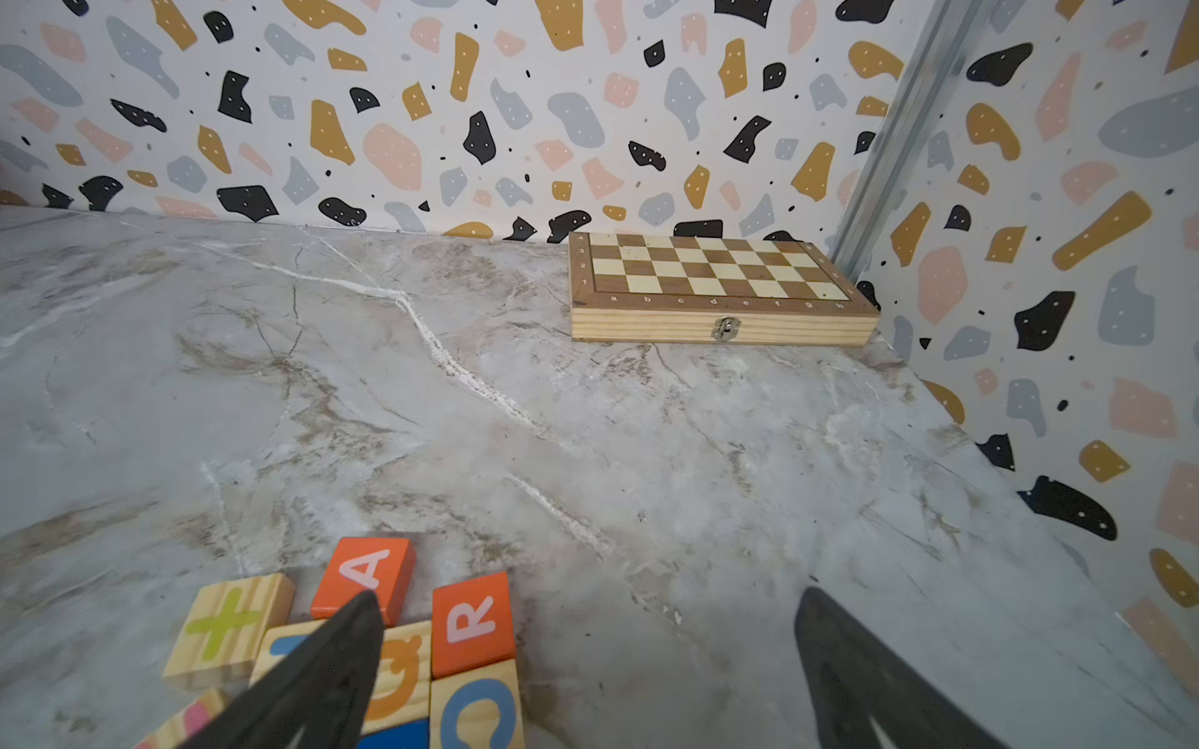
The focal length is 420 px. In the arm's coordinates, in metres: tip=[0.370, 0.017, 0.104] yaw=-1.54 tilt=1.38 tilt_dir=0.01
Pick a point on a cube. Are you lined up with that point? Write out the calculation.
Cube: at (472, 610)
Going straight down, the gripper lands at: (572, 737)
Gap right in the picture ≈ -0.042 m
Gap up in the picture ≈ 0.033 m
Picture right, in the arm's axes = (cos(yaw), sin(yaw)) = (cos(-1.54), sin(-1.54)) = (0.031, -1.000)
Picture up, in the arm's axes = (-sin(yaw), cos(yaw)) = (1.000, 0.031)
Move = gap right · picture right + gap up · picture up = -0.042 · (0.031, -1.000) + 0.033 · (1.000, 0.031) = (0.032, 0.043) m
New position = tip + move = (0.370, 0.017) + (0.032, 0.043) = (0.402, 0.060) m
Length of the move = √(0.032² + 0.043²) = 0.054 m
Lined up (within 0.02 m)? 0.054 ≥ 0.02, so no
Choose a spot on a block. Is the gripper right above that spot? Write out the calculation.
Block: at (372, 563)
Going straight down, the gripper lands at: (572, 737)
Gap right in the picture ≈ -0.087 m
Gap up in the picture ≈ 0.049 m
Picture right, in the arm's axes = (cos(yaw), sin(yaw)) = (cos(-1.54), sin(-1.54)) = (0.031, -1.000)
Picture up, in the arm's axes = (-sin(yaw), cos(yaw)) = (1.000, 0.031)
Move = gap right · picture right + gap up · picture up = -0.087 · (0.031, -1.000) + 0.049 · (1.000, 0.031) = (0.046, 0.089) m
New position = tip + move = (0.370, 0.017) + (0.046, 0.089) = (0.416, 0.106) m
Length of the move = √(0.046² + 0.089²) = 0.100 m
Lined up (within 0.02 m)? 0.100 ≥ 0.02, so no
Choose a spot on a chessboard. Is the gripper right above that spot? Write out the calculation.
Chessboard: at (697, 289)
Going straight down, the gripper lands at: (572, 737)
Gap right in the picture ≈ 0.085 m
Gap up in the picture ≈ 0.253 m
Picture right, in the arm's axes = (cos(yaw), sin(yaw)) = (cos(-1.54), sin(-1.54)) = (0.031, -1.000)
Picture up, in the arm's axes = (-sin(yaw), cos(yaw)) = (1.000, 0.031)
Move = gap right · picture right + gap up · picture up = 0.085 · (0.031, -1.000) + 0.253 · (1.000, 0.031) = (0.256, -0.077) m
New position = tip + move = (0.370, 0.017) + (0.256, -0.077) = (0.626, -0.060) m
Length of the move = √(0.256² + (-0.077)²) = 0.267 m
Lined up (within 0.02 m)? 0.267 ≥ 0.02, so no
